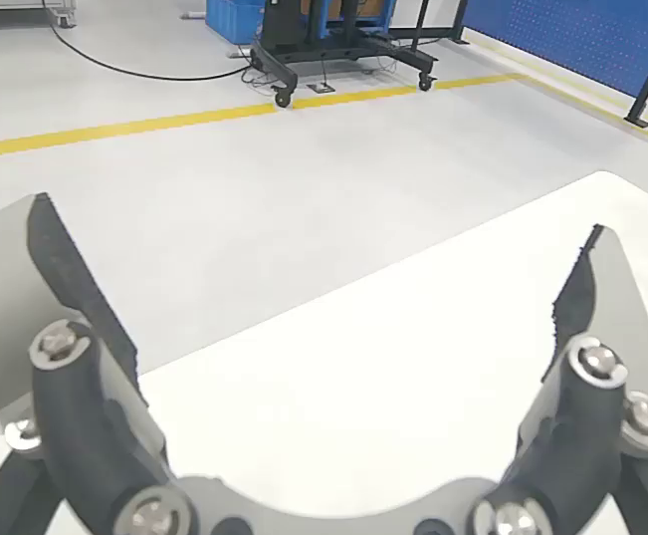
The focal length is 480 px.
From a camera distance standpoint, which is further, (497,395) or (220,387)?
(497,395)

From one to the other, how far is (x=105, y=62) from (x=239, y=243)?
4.929 feet

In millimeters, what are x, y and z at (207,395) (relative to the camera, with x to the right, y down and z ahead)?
(-84, 91, 359)

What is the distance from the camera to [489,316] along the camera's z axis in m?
0.48

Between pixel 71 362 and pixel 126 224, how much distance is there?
4.707 feet

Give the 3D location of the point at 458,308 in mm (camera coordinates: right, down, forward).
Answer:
(134, 40, 479)

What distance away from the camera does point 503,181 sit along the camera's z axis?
1961 millimetres

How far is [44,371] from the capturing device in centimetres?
8.0

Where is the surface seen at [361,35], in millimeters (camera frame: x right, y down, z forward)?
(226, -1395, 2724)

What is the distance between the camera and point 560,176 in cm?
209.7

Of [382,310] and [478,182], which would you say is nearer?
[382,310]

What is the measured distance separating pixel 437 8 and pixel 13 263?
386.3 cm

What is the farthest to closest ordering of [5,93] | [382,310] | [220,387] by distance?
[5,93]
[382,310]
[220,387]

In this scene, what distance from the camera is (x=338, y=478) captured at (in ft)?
1.09

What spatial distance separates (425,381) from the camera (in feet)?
1.33

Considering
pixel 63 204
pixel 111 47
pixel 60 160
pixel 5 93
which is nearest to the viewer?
pixel 63 204

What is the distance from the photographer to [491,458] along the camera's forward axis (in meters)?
0.36

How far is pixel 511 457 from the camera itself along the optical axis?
36.8 centimetres

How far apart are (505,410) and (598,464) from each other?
356mm

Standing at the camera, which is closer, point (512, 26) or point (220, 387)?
point (220, 387)

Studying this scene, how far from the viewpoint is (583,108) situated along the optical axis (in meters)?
2.87

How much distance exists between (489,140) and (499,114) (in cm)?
42.6

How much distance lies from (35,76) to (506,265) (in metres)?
2.25
